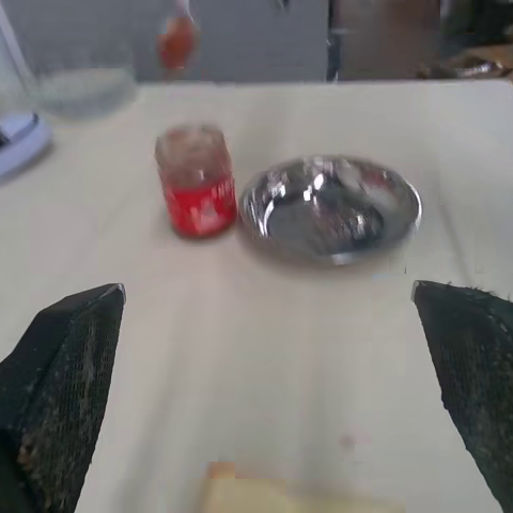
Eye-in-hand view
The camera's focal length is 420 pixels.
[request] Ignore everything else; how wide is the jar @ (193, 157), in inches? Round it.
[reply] 2 in
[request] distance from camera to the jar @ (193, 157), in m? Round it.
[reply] 0.33 m
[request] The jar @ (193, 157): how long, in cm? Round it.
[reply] 9 cm
